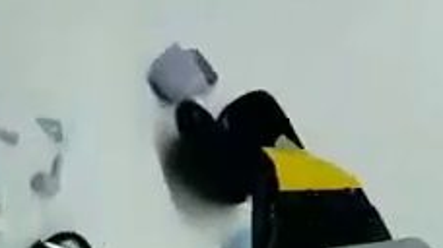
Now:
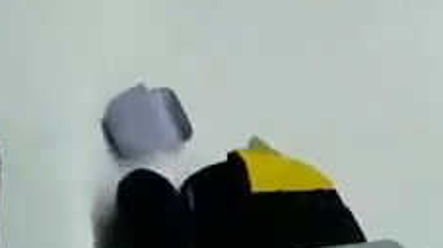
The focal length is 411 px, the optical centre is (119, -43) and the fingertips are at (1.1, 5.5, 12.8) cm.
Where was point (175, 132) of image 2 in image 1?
[205, 80]
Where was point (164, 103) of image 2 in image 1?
[194, 60]
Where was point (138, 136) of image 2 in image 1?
[180, 83]
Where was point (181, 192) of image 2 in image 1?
[218, 120]
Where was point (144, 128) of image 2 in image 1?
[183, 77]
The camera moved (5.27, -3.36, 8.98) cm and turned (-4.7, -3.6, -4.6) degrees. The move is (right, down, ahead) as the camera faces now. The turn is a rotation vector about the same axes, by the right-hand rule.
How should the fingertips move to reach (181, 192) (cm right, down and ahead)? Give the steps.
Match in image 1: (218, 120)
Lens distortion: too large to triangulate
Depth ≈ 23.0 cm
Right of the camera ≈ 4.0 cm
Down from the camera ≈ 15.1 cm
From the fingertips = (right, down, depth) - fingertips = (4.0, 15.1, 23.0) - (1.1, 5.5, 12.8) = (2.9, 9.6, 10.2) cm
Between the fingers? no
